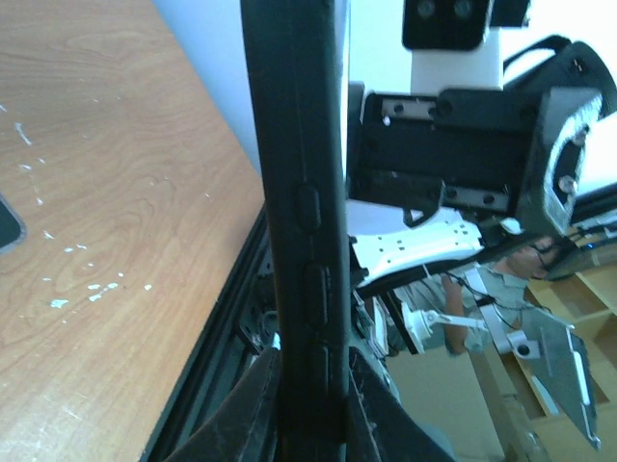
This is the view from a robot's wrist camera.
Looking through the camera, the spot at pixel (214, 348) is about 41 cm away.
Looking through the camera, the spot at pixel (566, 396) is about 65 cm away.
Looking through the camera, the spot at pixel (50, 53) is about 37 cm away.
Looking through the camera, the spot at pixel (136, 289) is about 35 cm away.
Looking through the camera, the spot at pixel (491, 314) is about 83 cm away.
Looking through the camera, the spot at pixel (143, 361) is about 32 cm away.
